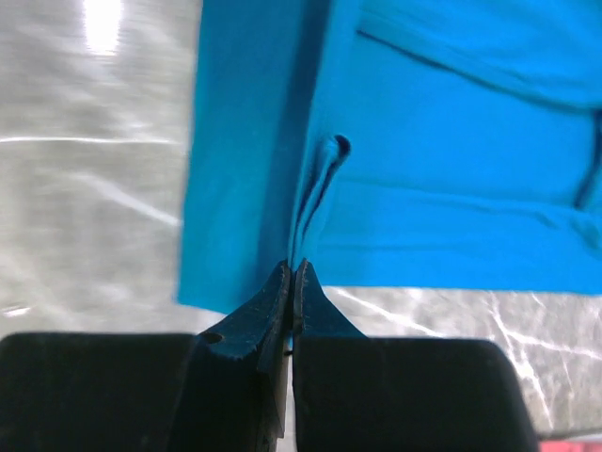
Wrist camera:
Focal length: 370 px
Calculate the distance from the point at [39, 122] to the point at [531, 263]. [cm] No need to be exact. 32
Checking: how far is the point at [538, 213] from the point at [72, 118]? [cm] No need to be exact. 29
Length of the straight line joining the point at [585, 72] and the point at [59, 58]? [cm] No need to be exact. 30
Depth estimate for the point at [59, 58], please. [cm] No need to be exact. 17
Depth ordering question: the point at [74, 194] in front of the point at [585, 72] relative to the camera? yes
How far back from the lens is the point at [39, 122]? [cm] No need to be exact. 18
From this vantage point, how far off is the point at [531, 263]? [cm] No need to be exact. 27
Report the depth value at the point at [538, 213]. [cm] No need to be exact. 26
